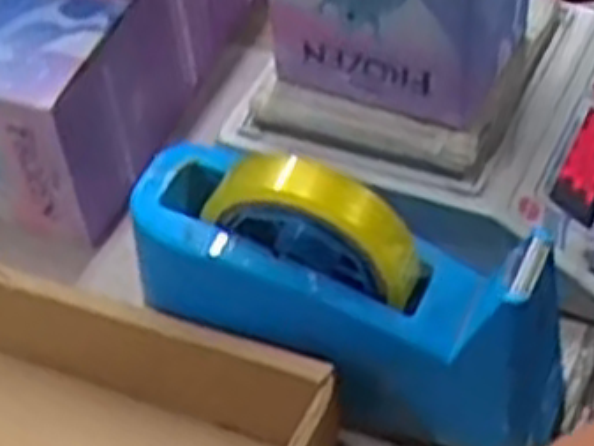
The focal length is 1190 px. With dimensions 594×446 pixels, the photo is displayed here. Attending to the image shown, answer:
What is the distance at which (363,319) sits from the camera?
0.520 meters

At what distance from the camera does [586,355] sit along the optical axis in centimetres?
58.7

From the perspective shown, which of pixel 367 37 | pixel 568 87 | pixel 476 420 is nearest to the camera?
pixel 476 420

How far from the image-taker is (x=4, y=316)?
1.951ft

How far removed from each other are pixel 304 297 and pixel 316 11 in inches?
6.05

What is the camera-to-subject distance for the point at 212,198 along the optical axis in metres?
0.557

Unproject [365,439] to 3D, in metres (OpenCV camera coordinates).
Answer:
(0.032, 0.102, 0.565)

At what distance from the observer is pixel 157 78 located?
70.1cm

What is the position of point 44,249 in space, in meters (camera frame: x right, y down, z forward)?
(-0.148, 0.016, 0.691)

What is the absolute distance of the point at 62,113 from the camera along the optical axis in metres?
0.611

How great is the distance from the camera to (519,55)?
638 millimetres

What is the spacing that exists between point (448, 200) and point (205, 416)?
16.0 centimetres

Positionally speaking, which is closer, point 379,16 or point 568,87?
point 379,16

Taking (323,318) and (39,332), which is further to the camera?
(39,332)

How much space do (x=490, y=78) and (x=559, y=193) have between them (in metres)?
0.067

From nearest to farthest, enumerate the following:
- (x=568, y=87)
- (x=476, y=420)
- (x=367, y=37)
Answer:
1. (x=476, y=420)
2. (x=367, y=37)
3. (x=568, y=87)

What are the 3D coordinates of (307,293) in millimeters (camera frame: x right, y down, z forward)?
(5, 31, 523)

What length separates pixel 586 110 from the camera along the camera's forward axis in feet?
2.121

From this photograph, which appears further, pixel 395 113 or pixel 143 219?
pixel 395 113

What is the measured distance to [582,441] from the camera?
1.157 ft

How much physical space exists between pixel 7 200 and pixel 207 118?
161 millimetres

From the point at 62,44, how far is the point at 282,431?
235 mm

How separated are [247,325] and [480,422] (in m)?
0.111
